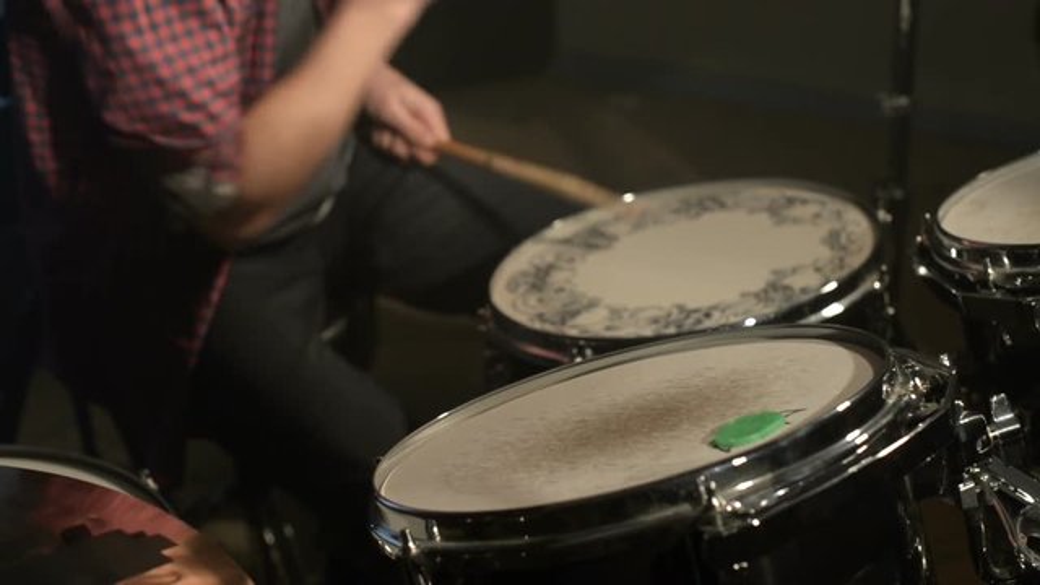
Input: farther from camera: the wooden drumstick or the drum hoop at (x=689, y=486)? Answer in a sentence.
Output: Looking at the wooden drumstick and the drum hoop at (x=689, y=486), the one further back is the wooden drumstick.
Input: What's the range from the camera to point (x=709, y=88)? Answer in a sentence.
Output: The estimated depth of point (x=709, y=88) from the camera is 2.16 meters.
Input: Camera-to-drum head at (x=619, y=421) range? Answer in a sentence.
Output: The drum head at (x=619, y=421) sits 1.35 meters from the camera.
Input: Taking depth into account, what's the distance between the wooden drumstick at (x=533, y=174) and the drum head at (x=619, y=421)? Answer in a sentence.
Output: The segment joining the wooden drumstick at (x=533, y=174) and the drum head at (x=619, y=421) has a length of 0.56 meters.
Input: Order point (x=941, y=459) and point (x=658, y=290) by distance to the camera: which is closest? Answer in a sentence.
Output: Looking at point (x=941, y=459) and point (x=658, y=290), the camera sits closer to point (x=941, y=459).
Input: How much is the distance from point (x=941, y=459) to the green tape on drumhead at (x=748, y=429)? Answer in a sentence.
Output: The straight-line distance between point (x=941, y=459) and the green tape on drumhead at (x=748, y=429) is 0.12 meters.
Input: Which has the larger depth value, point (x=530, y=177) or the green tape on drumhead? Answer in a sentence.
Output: Checking point (x=530, y=177) against the green tape on drumhead, the farther from the camera turns out to be point (x=530, y=177).
